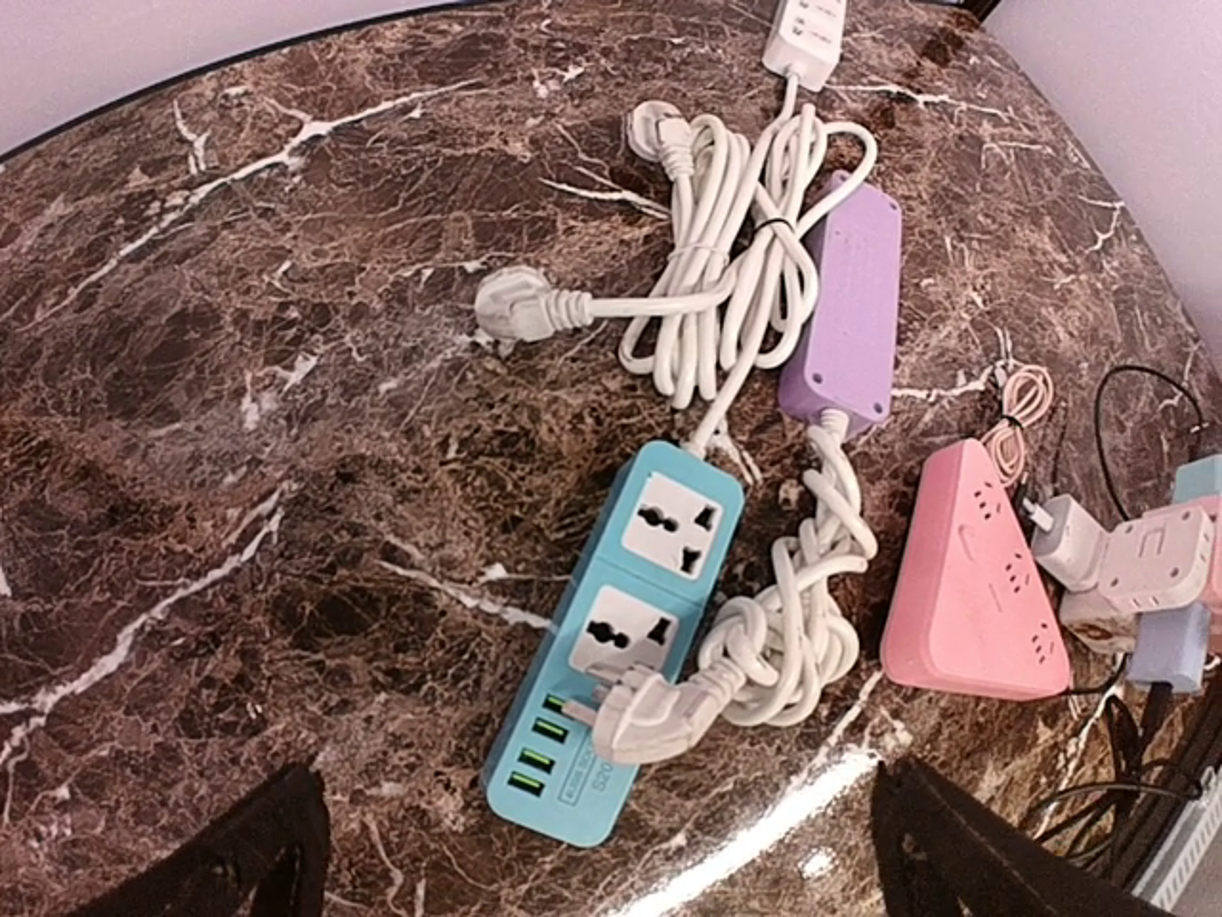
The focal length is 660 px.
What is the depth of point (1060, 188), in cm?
47.9
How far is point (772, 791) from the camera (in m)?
0.260
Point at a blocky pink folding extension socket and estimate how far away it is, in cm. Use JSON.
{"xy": [974, 629], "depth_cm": 26.0}
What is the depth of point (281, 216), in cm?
28.8
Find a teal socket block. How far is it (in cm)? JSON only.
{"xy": [652, 562], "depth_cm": 24.8}
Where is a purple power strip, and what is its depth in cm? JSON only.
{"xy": [842, 367], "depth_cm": 29.8}
